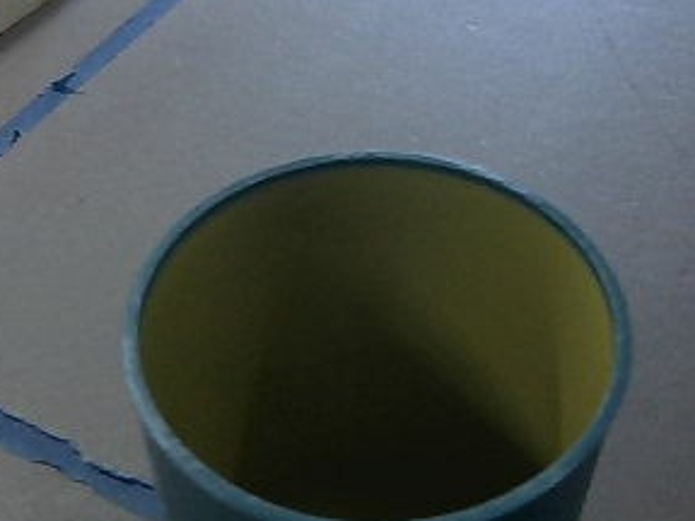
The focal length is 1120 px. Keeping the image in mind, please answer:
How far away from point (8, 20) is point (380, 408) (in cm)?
24.7

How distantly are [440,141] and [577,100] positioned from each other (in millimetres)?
53

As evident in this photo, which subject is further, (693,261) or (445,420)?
(693,261)

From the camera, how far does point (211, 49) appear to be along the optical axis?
413 millimetres

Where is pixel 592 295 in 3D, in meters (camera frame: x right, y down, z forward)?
(0.043, 0.006, 0.201)

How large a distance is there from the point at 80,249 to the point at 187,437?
130 mm

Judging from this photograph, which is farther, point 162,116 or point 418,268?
point 162,116

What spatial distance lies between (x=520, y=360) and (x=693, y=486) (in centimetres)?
7.5

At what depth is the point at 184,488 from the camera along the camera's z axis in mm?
177

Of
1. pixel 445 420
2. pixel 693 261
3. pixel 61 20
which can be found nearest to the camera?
pixel 445 420

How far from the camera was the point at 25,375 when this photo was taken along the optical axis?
0.300 metres

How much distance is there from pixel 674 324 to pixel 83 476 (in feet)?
0.539

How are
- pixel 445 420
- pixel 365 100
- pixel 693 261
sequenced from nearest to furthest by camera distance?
pixel 445 420
pixel 693 261
pixel 365 100

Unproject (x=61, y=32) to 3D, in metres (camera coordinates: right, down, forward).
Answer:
(-0.108, -0.086, 0.420)

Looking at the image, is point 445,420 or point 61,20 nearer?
point 445,420

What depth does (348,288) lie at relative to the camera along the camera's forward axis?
0.234 metres

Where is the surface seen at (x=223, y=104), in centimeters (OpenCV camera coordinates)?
(-4.3, -5.4, 38.8)

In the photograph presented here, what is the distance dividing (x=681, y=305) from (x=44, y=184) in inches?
7.80

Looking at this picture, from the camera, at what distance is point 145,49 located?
0.412 metres

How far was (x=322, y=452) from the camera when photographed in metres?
0.260

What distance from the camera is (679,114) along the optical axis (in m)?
0.384

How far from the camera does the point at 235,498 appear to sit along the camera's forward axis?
0.550 ft

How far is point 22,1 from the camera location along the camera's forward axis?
1.389 feet
